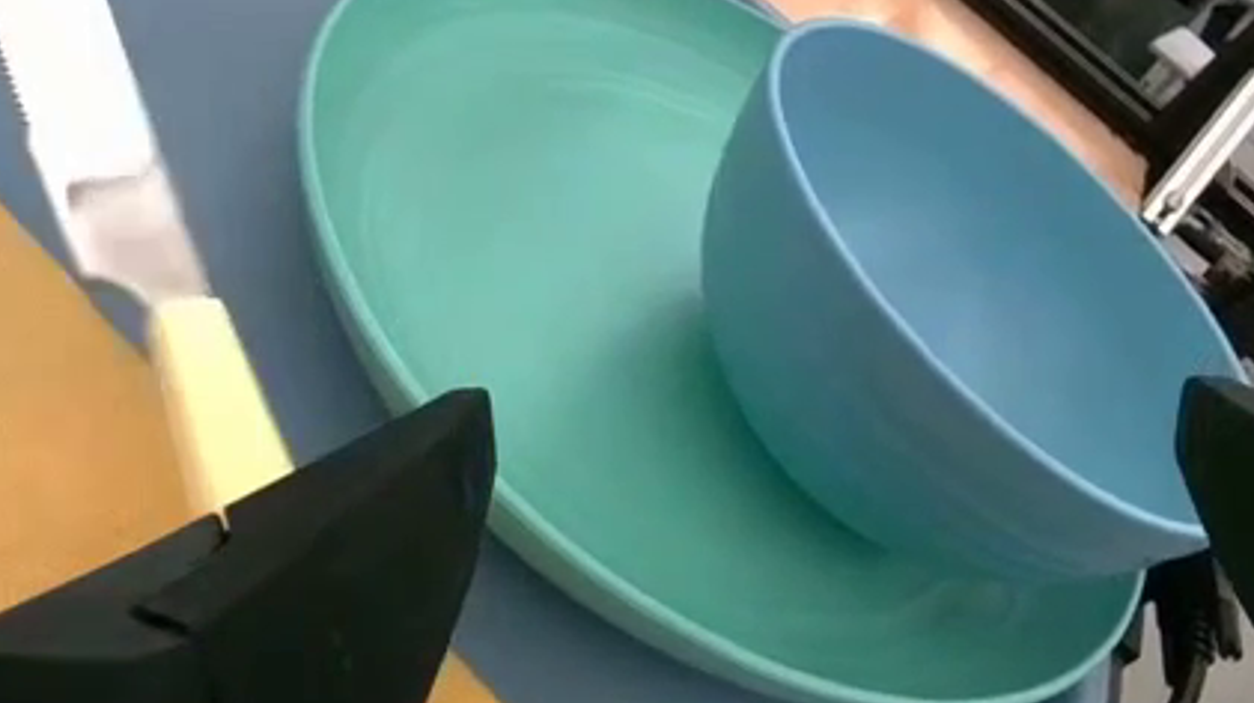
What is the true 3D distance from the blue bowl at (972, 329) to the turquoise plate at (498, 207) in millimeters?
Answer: About 144 mm, straight-line.
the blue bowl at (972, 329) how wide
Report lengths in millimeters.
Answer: Around 122 mm, I'd say.
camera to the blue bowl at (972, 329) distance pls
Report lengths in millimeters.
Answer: Close to 293 mm.
